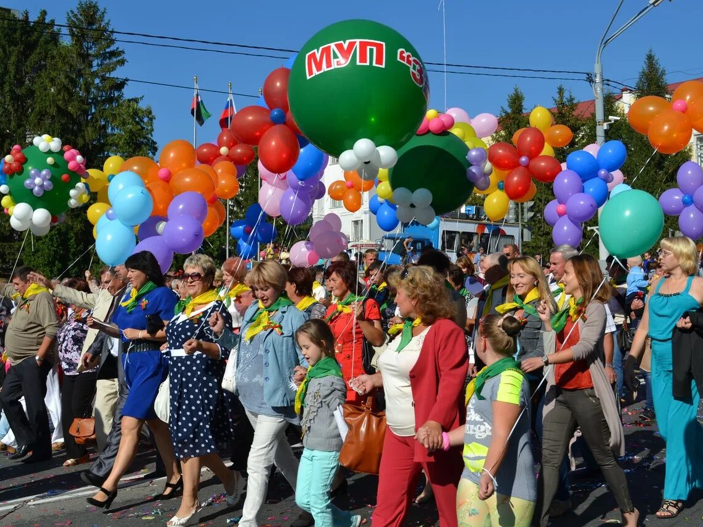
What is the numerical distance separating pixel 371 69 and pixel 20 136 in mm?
32718

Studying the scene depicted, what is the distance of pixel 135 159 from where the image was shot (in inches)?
386

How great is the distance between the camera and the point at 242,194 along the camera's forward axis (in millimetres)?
34118

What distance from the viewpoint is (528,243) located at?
92.0ft

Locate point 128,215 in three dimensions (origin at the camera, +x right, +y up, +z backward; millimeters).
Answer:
(-2393, 517, -8425)

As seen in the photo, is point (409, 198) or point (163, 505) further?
point (409, 198)

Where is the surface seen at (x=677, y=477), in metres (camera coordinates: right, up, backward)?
(2.20, -1.45, -5.24)

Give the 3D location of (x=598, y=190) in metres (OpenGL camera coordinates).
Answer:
(2.74, 0.81, -8.63)

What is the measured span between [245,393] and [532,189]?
5670mm

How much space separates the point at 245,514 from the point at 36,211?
20.0 ft

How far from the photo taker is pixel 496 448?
370 cm

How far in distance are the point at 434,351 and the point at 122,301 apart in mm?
3219

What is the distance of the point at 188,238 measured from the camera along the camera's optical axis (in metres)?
8.16

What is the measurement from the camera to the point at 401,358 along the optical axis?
4262 mm

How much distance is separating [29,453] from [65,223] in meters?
22.1

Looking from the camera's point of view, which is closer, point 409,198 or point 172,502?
point 172,502

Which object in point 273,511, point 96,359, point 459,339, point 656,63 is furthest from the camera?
point 656,63

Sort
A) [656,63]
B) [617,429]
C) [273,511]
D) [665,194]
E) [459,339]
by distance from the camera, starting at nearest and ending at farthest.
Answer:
[459,339], [617,429], [273,511], [665,194], [656,63]

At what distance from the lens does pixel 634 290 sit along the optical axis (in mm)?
10328

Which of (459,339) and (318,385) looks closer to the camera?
(459,339)

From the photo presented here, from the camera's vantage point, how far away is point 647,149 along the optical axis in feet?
57.3

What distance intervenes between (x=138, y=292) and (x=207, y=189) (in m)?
3.07

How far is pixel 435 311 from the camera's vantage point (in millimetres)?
4247
